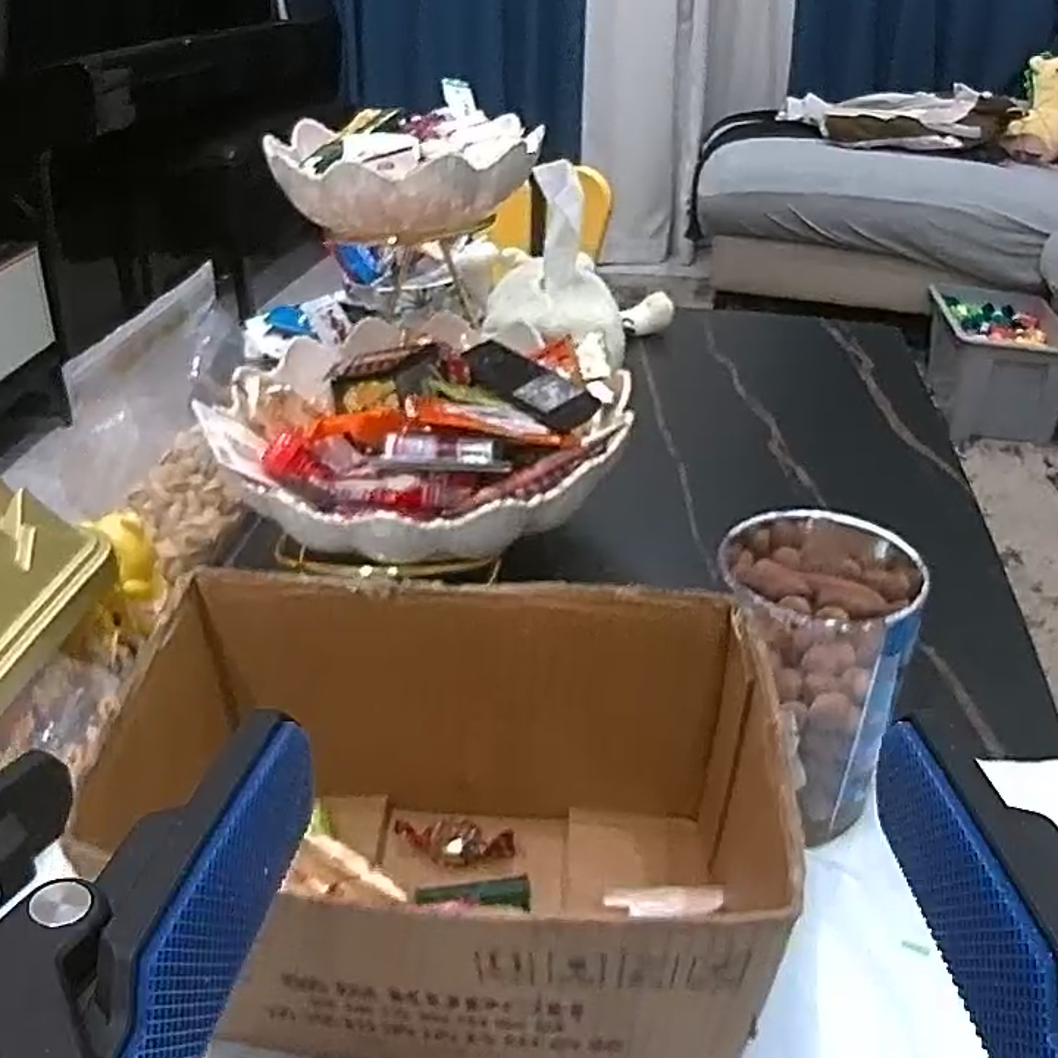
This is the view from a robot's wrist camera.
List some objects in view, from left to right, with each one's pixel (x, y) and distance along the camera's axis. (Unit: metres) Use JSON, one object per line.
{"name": "red wrapped candy", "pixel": [288, 456], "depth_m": 0.527}
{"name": "clear jar of nuts", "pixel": [833, 601], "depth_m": 0.422}

